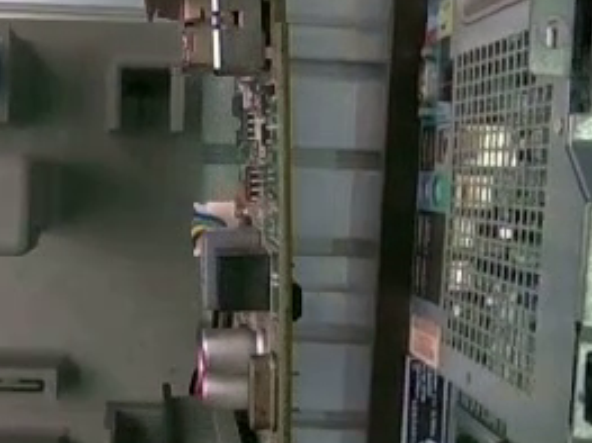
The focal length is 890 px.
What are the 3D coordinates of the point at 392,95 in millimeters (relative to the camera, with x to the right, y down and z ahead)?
(40, -53, 385)

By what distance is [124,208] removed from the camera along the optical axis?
383 mm

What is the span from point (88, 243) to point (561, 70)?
0.698 ft

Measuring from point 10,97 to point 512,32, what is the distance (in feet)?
0.608

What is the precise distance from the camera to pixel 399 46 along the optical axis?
0.385 m

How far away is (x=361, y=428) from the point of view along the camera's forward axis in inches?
16.10

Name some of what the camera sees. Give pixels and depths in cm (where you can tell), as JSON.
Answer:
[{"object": "case wall", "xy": [514, 201], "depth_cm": 28.9}, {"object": "tray", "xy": [61, 354], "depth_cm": 38.2}, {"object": "gpu", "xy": [259, 201]}]

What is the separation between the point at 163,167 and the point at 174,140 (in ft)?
0.042

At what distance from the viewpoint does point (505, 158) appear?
29.7 cm

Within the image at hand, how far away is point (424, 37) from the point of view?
0.384m

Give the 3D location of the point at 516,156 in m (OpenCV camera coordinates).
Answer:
(0.068, -0.020, 0.289)

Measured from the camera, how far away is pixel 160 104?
1.210 feet

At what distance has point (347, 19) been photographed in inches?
15.72

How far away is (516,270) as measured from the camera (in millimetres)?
285

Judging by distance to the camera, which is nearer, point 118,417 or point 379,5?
point 118,417

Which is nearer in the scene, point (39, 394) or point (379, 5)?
point (39, 394)

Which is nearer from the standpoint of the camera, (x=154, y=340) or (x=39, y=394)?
(x=39, y=394)

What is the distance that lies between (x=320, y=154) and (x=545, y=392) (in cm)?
17.2
